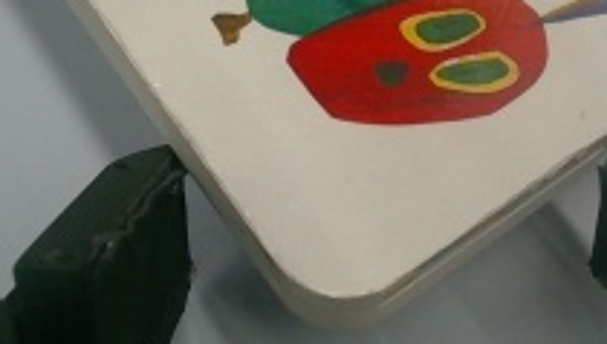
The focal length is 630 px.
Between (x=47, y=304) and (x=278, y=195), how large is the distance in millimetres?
33

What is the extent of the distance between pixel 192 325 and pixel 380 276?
0.042m

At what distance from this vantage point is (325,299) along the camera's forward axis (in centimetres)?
8.1

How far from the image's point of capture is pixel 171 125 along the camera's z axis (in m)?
0.095

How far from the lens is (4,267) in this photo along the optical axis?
12.0 cm

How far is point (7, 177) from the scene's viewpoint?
5.11 inches

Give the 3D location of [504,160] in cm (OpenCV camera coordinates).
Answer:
(3.0, -0.2, 9.1)

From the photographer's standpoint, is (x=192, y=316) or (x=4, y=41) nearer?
(x=192, y=316)

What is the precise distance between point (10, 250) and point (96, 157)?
0.081 ft

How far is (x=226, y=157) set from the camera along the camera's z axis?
91 mm

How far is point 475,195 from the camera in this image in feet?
0.289

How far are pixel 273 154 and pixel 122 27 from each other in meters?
0.035

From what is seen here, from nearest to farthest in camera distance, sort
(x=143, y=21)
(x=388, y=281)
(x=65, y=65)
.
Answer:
1. (x=388, y=281)
2. (x=143, y=21)
3. (x=65, y=65)

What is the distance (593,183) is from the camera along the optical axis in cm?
10.1

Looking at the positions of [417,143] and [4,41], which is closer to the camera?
[417,143]

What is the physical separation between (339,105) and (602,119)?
0.041m

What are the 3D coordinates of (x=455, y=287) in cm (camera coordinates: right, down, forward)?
(2.7, 2.0, 11.0)

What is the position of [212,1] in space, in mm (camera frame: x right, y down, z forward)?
(-16, -30, 108)

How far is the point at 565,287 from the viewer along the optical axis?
0.347 feet

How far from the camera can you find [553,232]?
10.2 centimetres

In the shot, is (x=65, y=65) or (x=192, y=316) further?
(x=65, y=65)

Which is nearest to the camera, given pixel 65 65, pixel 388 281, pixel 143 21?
pixel 388 281
